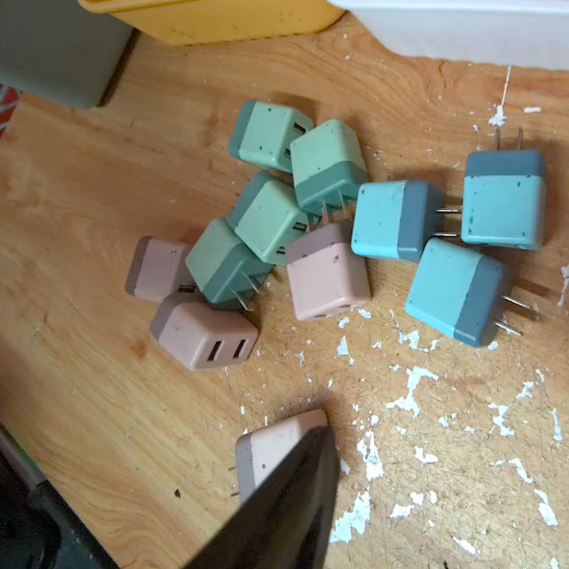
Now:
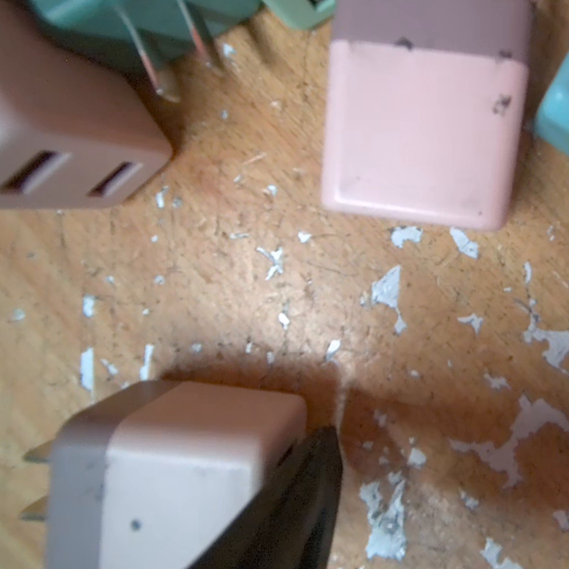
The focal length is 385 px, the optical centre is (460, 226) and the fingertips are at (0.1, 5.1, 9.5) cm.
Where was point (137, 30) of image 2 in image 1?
[237, 292]
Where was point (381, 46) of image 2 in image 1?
[298, 260]
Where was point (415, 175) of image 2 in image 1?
[319, 294]
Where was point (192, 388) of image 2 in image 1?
[279, 421]
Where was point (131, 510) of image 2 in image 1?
[261, 461]
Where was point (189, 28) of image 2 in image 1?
[251, 283]
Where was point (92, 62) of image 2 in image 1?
[227, 310]
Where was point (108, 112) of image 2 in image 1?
[234, 323]
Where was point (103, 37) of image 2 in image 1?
[228, 300]
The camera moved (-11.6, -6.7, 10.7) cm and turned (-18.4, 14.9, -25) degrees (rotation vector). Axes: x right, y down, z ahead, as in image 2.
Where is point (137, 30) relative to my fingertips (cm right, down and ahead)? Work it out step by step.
Match in image 1: (237, 292)
Lens distortion: small
With the camera's turn undone = (237, 292) rotated by (18.4, -14.9, 25) degrees = (84, 16)
Shift in x = 84 − 137 = -53 px
Pixels from centre = 84 − 460 = -376 px
Depth = (focal length × move right − pixels from centre × move ahead) ÷ shift = (385 × (-11.6) − (-376) × 10.7) ÷ (-53) = (-4466 − (-4023.2)) ÷ (-53) = -442.8 ÷ (-53) = 8.4 cm
Right of the camera ≈ -7.0 cm
Down from the camera ≈ -4.0 cm
From the fingertips = (right, down, depth) − fingertips = (-7.0, -4.0, 8.4) − (0.1, 5.1, 9.5) = (-7.1, -9.1, -1.1) cm
Between the fingers? no
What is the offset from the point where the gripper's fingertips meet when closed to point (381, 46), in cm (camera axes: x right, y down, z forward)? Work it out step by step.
Match in image 1: (298, 260)
Lens distortion: small
With the camera's turn undone = (298, 260) rotated by (18.4, -14.9, 25) degrees = (181, 18)
Shift in x = 181 − 381 = -200 px
Pixels from centre = 181 − 460 = -279 px
Depth = (focal length × move right − pixels from centre × move ahead) ÷ shift = (385 × (-11.6) − (-279) × 10.7) ÷ (-200) = (-4466 − (-2985.3)) ÷ (-200) = -1480.7 ÷ (-200) = 7.4 cm
Right of the camera ≈ -1.5 cm
Down from the camera ≈ -3.2 cm
From the fingertips = (right, down, depth) − fingertips = (-1.5, -3.2, 7.4) − (0.1, 5.1, 9.5) = (-1.6, -8.3, -2.1) cm
Between the fingers? no
